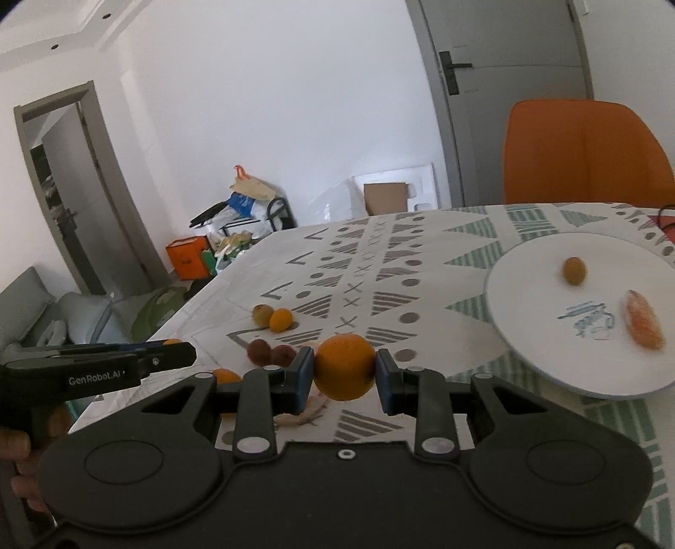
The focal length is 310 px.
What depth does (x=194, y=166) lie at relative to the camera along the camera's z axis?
206.1cm

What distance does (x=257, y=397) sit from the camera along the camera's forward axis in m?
0.077

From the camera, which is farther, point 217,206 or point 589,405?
point 217,206

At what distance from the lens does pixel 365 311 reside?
0.324 m

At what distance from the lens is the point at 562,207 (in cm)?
39.8

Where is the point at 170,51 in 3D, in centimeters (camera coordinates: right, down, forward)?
(-128.0, -165.5, 156.4)

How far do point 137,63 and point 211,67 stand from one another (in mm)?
861

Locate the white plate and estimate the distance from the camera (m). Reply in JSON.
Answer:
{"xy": [527, 338], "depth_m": 0.218}

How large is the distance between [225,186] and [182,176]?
0.459 meters

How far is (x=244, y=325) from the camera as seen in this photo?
359 millimetres

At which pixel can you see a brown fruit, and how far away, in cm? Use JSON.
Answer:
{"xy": [573, 271], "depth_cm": 24.9}

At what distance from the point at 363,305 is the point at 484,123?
147.8 cm

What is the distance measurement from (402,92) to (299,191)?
2.885 ft

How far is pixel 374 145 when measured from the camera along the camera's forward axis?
5.331ft

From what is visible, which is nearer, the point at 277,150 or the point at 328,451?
the point at 328,451

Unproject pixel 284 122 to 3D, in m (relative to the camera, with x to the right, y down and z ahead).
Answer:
(-0.375, -0.940, 1.698)

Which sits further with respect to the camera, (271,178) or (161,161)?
(161,161)

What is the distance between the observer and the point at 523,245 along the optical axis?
0.280 metres

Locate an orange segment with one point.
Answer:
(643, 319)

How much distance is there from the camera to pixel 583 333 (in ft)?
0.676

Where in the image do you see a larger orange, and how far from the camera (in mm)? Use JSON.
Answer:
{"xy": [345, 366], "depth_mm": 130}
